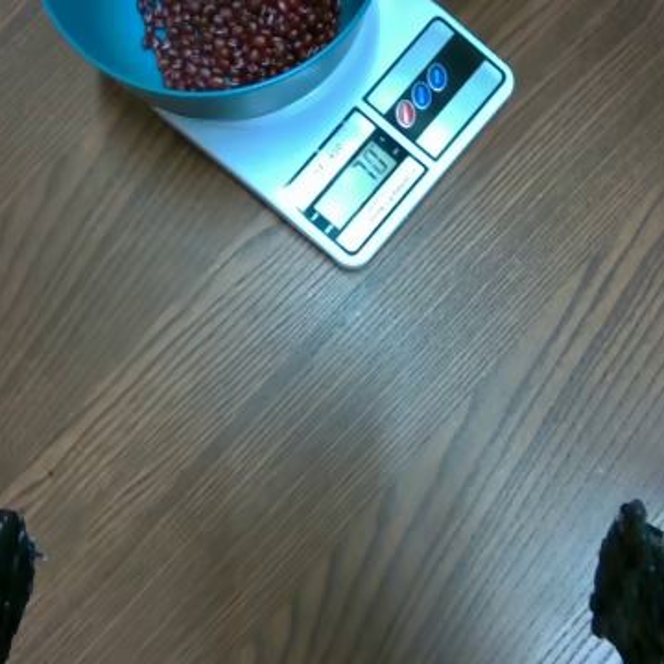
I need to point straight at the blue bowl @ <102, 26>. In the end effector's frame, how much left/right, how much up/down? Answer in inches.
left 4.5 / up 3.1
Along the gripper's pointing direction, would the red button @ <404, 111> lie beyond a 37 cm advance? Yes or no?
No.
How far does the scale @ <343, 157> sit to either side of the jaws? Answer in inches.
right 0.5
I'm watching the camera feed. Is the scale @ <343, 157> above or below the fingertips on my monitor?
Above.
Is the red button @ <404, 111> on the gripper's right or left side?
right
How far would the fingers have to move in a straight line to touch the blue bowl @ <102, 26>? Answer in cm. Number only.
30.7
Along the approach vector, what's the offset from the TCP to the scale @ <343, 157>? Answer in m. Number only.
0.279
